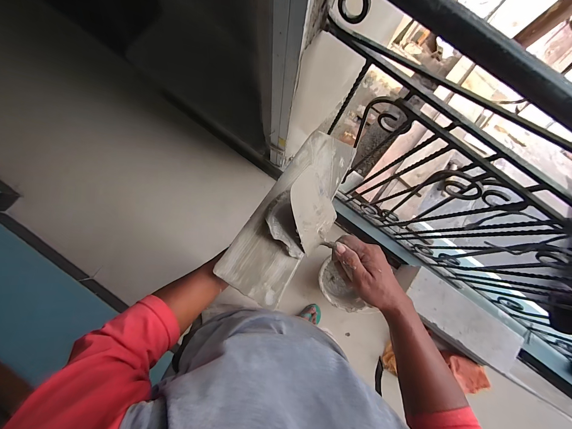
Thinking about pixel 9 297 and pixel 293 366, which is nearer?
pixel 293 366

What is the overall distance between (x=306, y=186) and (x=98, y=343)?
1.107ft

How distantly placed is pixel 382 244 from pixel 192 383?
1277 mm

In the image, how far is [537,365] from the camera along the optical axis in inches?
53.58

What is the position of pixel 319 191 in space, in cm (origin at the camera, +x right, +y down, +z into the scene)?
(5.1, -3.5, 38.7)

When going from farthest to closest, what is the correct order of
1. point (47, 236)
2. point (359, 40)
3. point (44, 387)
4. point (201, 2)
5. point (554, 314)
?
point (201, 2)
point (47, 236)
point (554, 314)
point (359, 40)
point (44, 387)

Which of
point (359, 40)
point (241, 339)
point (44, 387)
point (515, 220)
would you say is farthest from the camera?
point (515, 220)

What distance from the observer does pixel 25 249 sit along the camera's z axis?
1.090 meters

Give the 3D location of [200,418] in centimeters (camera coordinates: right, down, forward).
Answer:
(-6.9, 16.4, 20.4)

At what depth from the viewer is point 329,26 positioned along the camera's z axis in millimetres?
522

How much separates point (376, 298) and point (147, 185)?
5.121 ft

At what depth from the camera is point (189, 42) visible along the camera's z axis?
1524 mm

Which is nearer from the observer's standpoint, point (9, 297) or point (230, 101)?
point (9, 297)

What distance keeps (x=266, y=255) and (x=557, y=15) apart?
2.088m

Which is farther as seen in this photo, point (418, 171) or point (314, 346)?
point (418, 171)

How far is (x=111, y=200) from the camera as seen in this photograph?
56.99 inches

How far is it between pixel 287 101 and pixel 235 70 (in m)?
1.125

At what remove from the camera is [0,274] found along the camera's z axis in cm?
90.7

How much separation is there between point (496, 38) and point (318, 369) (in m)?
0.526

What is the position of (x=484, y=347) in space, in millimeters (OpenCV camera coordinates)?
(916, 616, 1177)

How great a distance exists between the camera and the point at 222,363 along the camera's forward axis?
0.268m

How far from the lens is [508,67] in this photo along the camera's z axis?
383 millimetres

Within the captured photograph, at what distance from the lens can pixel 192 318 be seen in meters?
0.409
